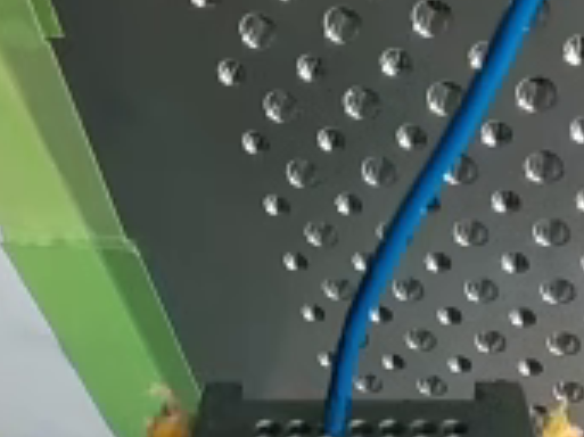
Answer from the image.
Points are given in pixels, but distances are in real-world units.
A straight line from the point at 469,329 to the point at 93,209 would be 110 mm long.
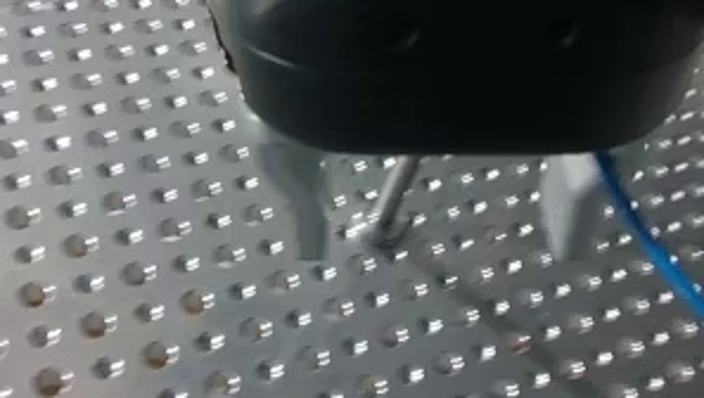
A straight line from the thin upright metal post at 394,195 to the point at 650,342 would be 109 mm long.
